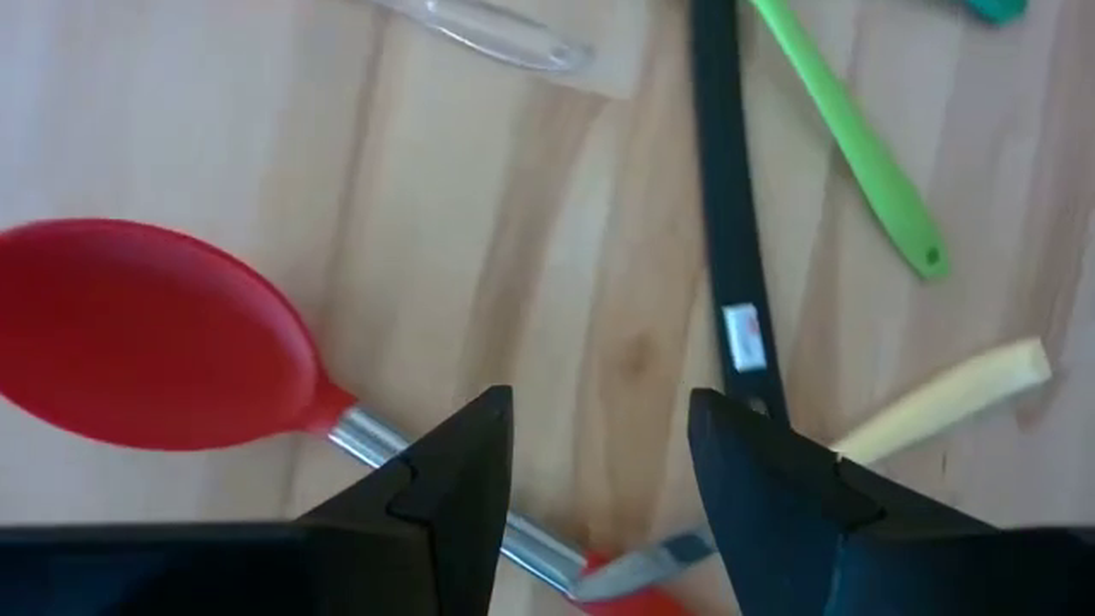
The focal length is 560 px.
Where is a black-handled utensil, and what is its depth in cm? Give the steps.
Location: (736, 257)
Edge pixels: (703, 216), (754, 210)
Size in the image = √((754 - 703)² + (216 - 210)²) = 51 px
Actual size ≈ 2.1 cm
Depth = focal length · actual size / size in the image = 560 · 2.1 / 51 = 23.1 cm
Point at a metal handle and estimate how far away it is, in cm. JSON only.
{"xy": [370, 440], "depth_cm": 20.1}
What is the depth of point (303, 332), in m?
0.19
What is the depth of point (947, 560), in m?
0.05
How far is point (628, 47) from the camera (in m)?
0.22
